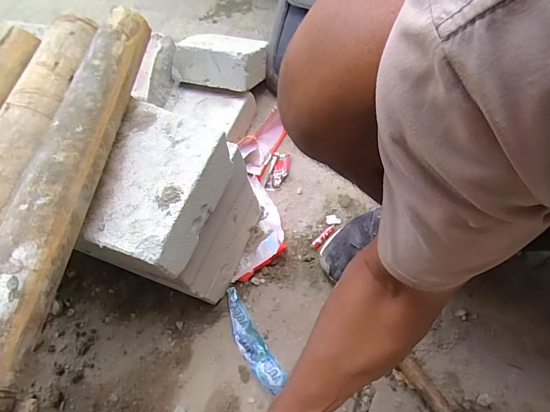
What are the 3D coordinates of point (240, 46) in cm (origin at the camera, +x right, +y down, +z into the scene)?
(-7.7, -36.6, 81.1)

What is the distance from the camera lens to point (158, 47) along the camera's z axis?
726 mm

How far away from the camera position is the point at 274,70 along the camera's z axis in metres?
0.78

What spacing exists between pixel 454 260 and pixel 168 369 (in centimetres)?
50.8

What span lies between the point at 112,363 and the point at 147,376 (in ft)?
0.21

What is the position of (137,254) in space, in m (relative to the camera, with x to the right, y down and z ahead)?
(-0.136, 0.048, 0.356)

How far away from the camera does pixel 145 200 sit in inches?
14.98

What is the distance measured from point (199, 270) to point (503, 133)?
0.44 m

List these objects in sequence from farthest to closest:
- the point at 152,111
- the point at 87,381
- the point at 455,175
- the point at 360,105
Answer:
the point at 87,381 > the point at 152,111 > the point at 360,105 > the point at 455,175

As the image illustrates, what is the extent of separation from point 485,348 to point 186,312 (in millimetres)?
491

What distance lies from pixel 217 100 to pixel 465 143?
25.12 inches

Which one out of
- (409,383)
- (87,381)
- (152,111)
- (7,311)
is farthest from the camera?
(87,381)

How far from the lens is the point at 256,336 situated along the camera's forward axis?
0.59m

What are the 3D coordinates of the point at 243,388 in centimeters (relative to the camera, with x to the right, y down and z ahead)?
(-4.9, 28.7, 55.5)

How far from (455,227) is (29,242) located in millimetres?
323

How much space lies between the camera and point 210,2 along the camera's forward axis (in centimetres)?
101.2

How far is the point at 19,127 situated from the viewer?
364mm

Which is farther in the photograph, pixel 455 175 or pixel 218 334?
pixel 218 334

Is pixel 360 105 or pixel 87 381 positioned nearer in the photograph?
pixel 360 105

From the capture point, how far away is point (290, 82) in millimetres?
249

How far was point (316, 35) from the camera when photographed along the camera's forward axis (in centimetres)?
23.0

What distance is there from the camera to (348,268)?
0.37 m
